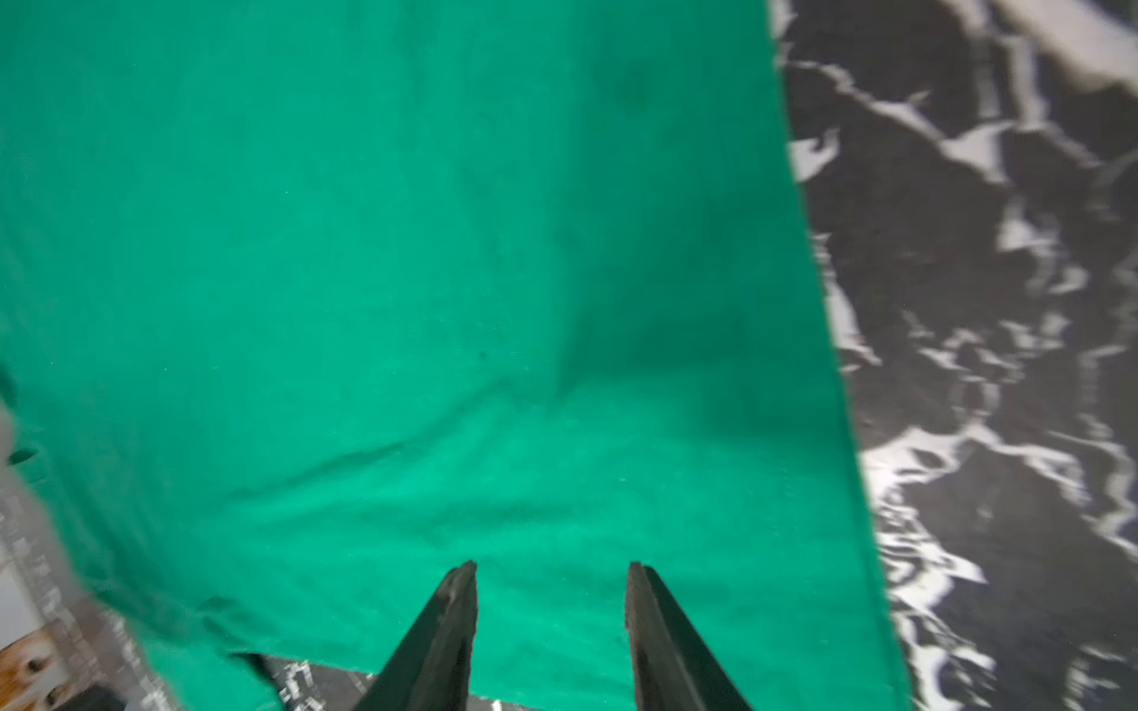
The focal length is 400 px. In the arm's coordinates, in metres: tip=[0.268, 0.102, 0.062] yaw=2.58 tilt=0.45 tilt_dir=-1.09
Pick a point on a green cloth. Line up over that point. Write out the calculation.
Green cloth: pixel (412, 302)
Where the gripper would land: (610, 481)
Error right in the picture ~ -0.080 m
Error up in the picture ~ 0.055 m
Picture right, in the arm's axes = (cos(yaw), sin(yaw)) = (cos(2.58), sin(2.58)) = (-0.846, 0.533)
Picture up, in the arm's axes = (-sin(yaw), cos(yaw)) = (-0.533, -0.846)
Move = error right * picture right + error up * picture up = -0.080 * (-0.846, 0.533) + 0.055 * (-0.533, -0.846) = (0.038, -0.089) m
Goal = tip + move = (0.268, 0.102) + (0.038, -0.089) = (0.306, 0.013) m
Length of the move = sqrt(0.038**2 + (-0.089)**2) = 0.097 m
Lined up to begin with (within 0.02 m)? 0.097 >= 0.02, so no
